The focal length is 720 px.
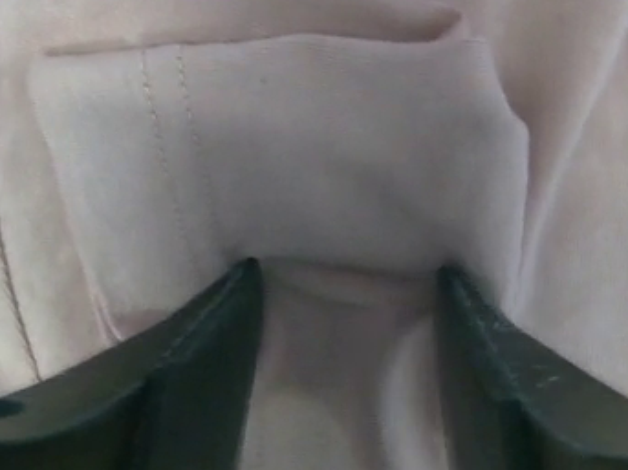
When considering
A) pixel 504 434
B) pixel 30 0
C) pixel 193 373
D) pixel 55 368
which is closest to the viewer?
pixel 504 434

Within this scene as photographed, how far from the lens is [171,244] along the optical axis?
0.147 m

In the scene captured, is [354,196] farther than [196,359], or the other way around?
[354,196]

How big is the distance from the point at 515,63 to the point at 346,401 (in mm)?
81

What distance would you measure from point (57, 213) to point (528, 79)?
9.9 cm

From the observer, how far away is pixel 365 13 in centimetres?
13.5

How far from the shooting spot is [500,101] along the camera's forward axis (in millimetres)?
137

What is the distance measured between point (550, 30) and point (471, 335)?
0.232ft

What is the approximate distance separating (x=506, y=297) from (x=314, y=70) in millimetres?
64

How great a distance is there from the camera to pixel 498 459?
0.260 ft

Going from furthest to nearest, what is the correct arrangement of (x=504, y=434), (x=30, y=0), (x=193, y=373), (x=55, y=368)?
(x=55, y=368) → (x=30, y=0) → (x=193, y=373) → (x=504, y=434)

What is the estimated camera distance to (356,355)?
157 millimetres

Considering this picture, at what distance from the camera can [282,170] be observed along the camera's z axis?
0.460 feet

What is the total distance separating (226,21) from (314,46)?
0.017m

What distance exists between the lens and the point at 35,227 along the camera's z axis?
0.480 ft

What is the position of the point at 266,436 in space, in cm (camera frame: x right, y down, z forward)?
(-1.0, 4.5, 16.3)

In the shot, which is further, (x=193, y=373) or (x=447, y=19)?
(x=447, y=19)

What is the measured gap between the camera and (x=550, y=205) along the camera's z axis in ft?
0.507

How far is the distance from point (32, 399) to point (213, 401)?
3.6 centimetres

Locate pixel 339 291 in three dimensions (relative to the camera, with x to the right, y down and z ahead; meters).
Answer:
(0.006, 0.012, 0.153)

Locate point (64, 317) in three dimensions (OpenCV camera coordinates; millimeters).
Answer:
(-51, 17, 152)

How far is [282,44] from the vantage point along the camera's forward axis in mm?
134

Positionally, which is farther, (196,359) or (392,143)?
(392,143)
